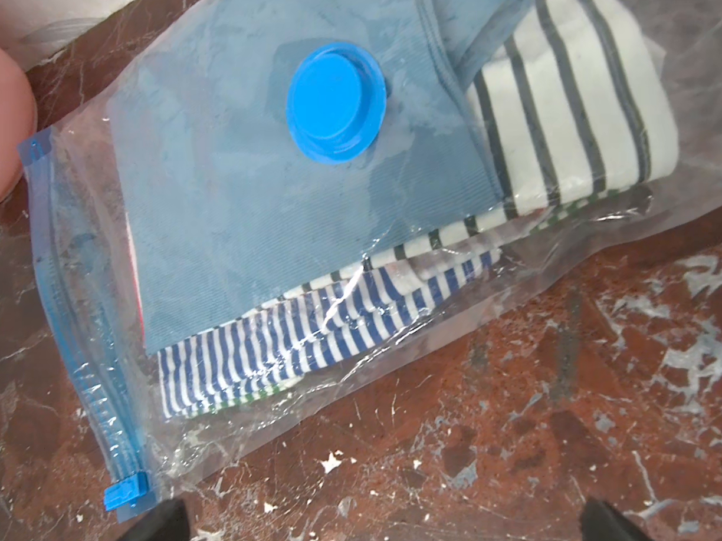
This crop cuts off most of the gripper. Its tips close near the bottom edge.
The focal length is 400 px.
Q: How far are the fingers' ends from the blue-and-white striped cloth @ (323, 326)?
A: 13.4 centimeters
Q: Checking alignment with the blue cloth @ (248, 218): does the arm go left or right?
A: Left
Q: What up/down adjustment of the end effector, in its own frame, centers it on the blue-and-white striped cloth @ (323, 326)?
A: Down by 2.8 centimeters
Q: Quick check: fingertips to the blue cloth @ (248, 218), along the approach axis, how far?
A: 15.4 centimeters
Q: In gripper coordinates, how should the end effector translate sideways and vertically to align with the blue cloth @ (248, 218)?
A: Left by 7.6 centimeters and up by 2.1 centimeters
